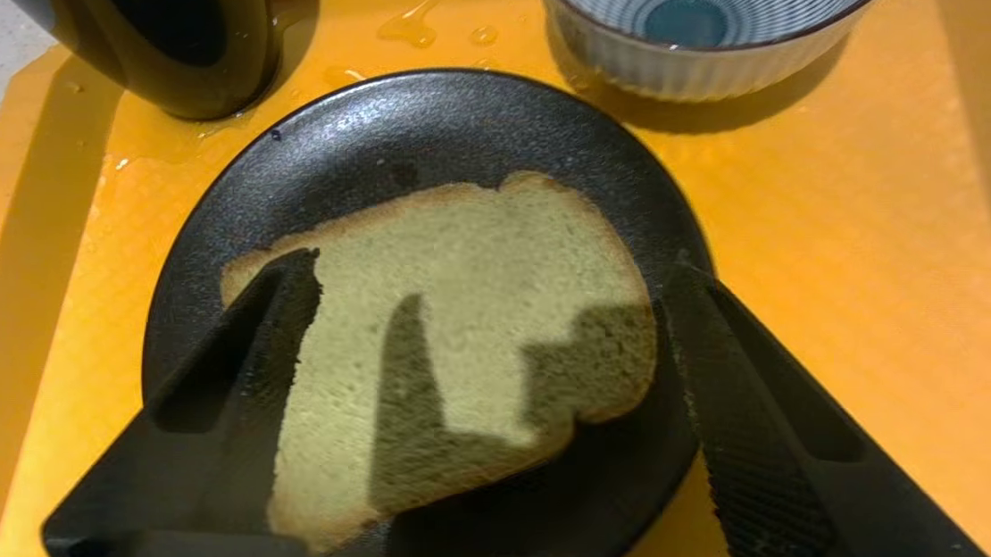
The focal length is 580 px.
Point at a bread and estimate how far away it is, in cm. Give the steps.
Location: (479, 342)
Endpoints: (374, 207), (489, 482)
Apparent size = sqrt((489 - 374)^2 + (482 - 207)^2) = 298 px
Real size ≈ 9.7 cm
Depth = focal length * real size / apparent size = 580 * 9.7 / 298 = 18.9 cm
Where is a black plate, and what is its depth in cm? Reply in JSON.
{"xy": [420, 129], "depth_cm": 21.7}
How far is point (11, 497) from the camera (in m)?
0.220
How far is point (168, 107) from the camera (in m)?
0.248
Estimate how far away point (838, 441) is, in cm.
7.5
